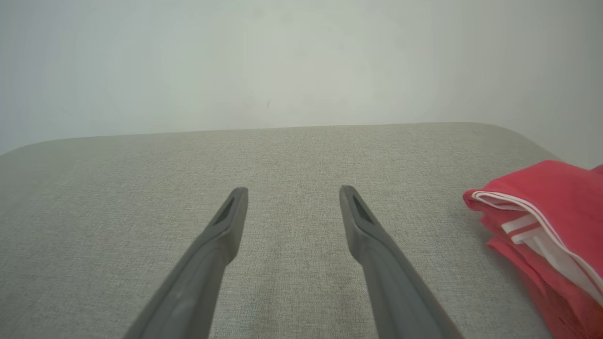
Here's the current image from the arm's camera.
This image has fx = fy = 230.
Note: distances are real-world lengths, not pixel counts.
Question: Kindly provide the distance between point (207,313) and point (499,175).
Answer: It comes to 333 mm.

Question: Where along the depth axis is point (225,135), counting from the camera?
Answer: Maybe 404 mm.

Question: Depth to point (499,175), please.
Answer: It's 269 mm away.

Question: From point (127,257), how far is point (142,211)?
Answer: approx 59 mm

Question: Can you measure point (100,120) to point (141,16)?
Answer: ~309 mm

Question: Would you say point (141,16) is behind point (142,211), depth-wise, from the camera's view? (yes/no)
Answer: yes

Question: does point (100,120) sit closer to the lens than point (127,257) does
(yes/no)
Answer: no

